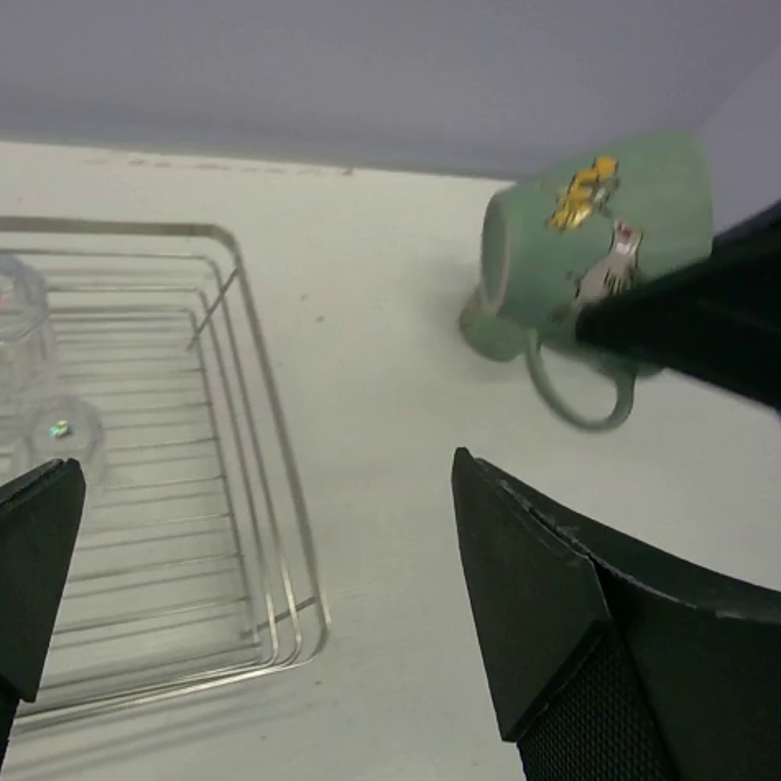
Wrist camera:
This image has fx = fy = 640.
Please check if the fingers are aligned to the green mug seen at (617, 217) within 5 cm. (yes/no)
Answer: No.
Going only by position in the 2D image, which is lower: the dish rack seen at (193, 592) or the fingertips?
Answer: The dish rack seen at (193, 592).
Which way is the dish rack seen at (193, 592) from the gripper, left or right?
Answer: Left.
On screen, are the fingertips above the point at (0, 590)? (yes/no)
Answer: Yes.
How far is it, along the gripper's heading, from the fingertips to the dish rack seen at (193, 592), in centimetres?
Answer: About 11.4 cm.
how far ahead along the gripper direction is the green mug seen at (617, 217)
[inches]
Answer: About 4.1 in.
